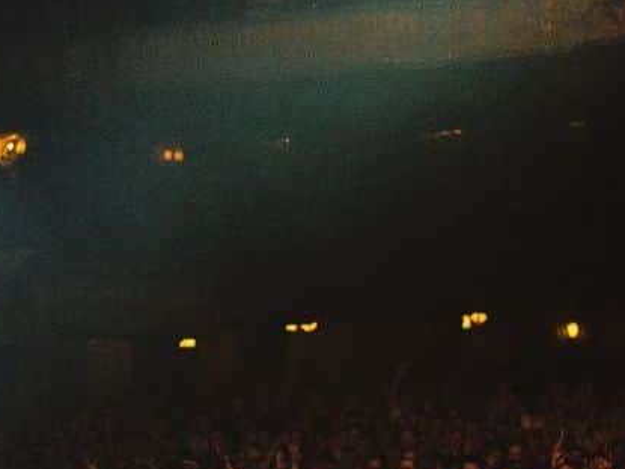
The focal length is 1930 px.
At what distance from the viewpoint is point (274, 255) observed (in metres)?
20.6

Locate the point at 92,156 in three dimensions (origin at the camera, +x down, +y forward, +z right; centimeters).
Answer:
(-83, 2033, -232)

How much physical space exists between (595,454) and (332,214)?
23.4 feet

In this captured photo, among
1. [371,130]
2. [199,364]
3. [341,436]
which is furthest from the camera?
[199,364]

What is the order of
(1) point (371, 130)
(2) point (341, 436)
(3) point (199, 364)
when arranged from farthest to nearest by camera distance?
(3) point (199, 364) > (1) point (371, 130) > (2) point (341, 436)

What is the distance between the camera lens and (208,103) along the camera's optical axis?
1861cm

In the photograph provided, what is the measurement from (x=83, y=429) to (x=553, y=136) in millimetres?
6071

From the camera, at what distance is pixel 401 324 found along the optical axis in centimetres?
2303

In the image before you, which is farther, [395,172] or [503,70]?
[395,172]

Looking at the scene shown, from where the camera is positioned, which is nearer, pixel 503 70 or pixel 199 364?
pixel 503 70

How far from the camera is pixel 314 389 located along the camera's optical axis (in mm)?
19944

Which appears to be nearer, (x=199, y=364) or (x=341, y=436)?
(x=341, y=436)

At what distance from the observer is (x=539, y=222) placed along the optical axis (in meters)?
19.9

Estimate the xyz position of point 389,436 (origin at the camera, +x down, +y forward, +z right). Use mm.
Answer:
(1572, 15131, 596)

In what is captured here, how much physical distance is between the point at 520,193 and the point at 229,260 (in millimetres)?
3157

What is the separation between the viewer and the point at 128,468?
1401 cm

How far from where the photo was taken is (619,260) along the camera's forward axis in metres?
19.5

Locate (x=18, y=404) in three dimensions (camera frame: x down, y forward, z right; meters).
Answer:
(1.73, 19.53, -2.99)

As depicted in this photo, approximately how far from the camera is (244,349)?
22.9 m

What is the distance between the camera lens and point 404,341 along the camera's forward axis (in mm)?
22984

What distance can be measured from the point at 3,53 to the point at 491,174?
507cm

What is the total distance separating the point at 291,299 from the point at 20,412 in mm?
3269

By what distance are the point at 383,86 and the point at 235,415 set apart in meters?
3.46
